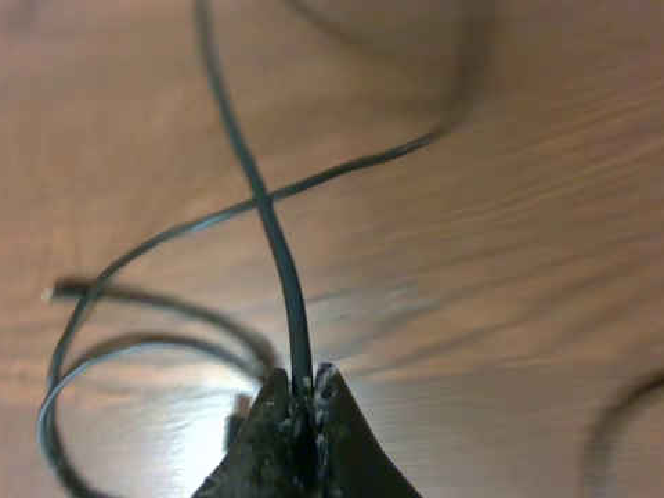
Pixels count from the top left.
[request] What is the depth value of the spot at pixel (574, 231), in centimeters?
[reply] It's roughly 27.2 centimeters from the lens.
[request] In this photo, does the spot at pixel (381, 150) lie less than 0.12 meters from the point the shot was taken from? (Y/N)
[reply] N.
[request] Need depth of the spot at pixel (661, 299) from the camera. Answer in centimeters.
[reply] I'd estimate 27.2 centimeters.
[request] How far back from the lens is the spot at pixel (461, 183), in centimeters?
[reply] Depth: 27.3 centimeters.
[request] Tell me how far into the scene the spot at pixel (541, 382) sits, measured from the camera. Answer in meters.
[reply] About 0.275 meters.
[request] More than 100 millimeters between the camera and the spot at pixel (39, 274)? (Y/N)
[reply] Y.
